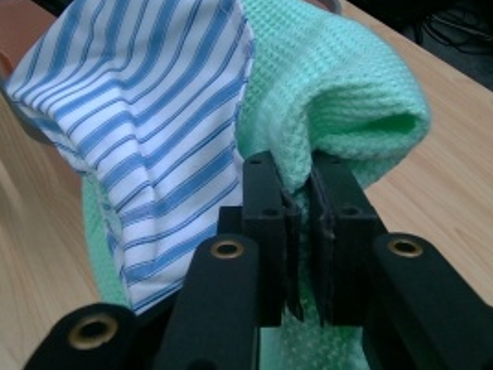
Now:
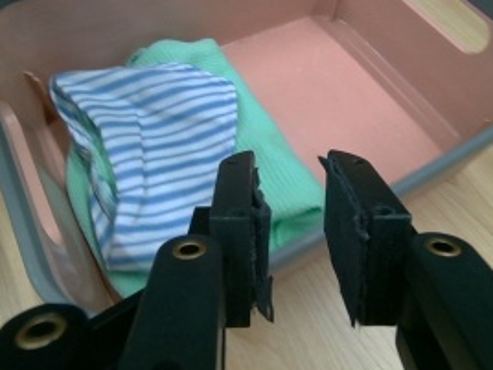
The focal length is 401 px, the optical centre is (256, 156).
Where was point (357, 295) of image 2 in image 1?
on the gripper
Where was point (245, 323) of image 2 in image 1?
on the gripper
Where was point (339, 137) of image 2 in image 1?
hidden
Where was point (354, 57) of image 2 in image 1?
hidden
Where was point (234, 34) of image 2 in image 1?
hidden
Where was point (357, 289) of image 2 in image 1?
on the gripper
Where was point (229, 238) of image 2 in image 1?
on the gripper
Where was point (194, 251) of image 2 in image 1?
on the gripper
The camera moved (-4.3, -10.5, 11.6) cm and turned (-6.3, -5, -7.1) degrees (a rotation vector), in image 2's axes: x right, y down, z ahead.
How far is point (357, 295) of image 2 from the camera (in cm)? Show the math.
Match in image 1: it moves with the camera, so can't triangulate
Depth by eye: about 7.8 cm
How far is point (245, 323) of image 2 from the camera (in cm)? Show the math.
Match in image 1: it moves with the camera, so can't triangulate
Depth by eye: about 7.6 cm
